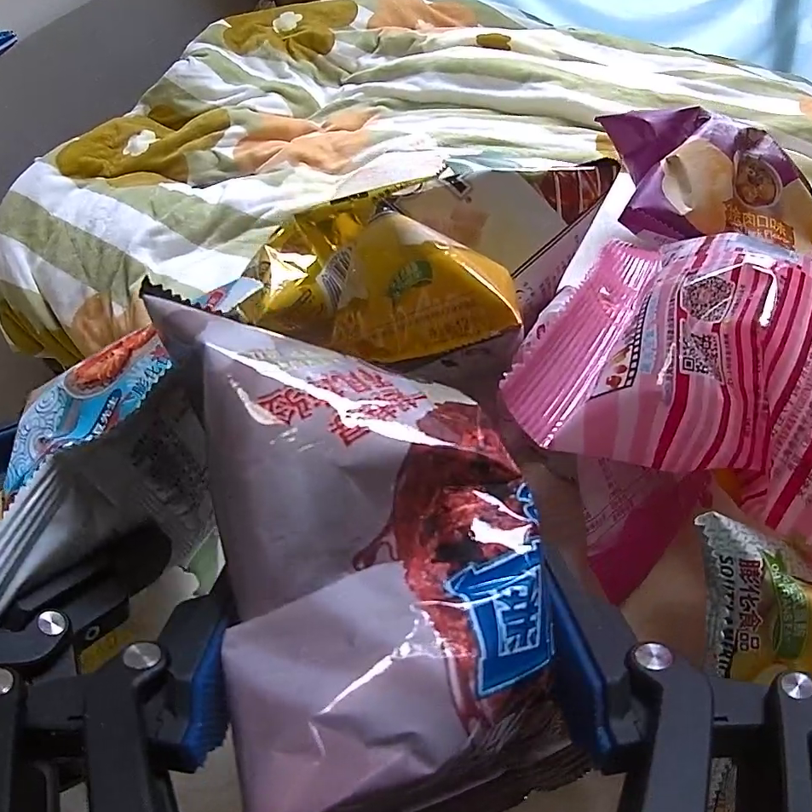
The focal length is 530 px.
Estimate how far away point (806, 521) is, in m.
0.084
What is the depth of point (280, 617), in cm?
8.2
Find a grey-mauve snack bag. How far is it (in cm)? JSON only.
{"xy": [389, 649], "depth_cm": 7.3}
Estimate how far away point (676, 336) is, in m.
0.103
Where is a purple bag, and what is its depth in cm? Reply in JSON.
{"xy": [706, 172], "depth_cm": 16.4}
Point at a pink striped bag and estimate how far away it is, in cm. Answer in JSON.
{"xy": [716, 353], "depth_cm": 9.8}
